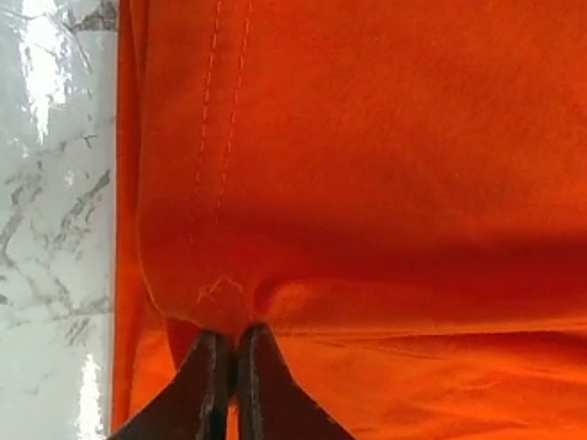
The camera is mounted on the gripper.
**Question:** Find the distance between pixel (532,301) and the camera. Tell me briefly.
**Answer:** Approximately 18.6cm.

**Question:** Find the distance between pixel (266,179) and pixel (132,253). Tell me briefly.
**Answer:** Straight line: 3.7cm.

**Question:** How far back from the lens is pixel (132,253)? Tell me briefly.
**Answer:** About 16.4cm.

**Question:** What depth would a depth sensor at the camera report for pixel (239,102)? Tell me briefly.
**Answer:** Its depth is about 14.7cm.

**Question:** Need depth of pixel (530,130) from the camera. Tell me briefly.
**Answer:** Roughly 16.1cm.

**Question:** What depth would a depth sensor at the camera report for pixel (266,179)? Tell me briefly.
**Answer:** It's roughly 15.8cm from the lens.

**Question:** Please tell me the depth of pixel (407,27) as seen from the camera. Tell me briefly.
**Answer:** It's 14.3cm away.

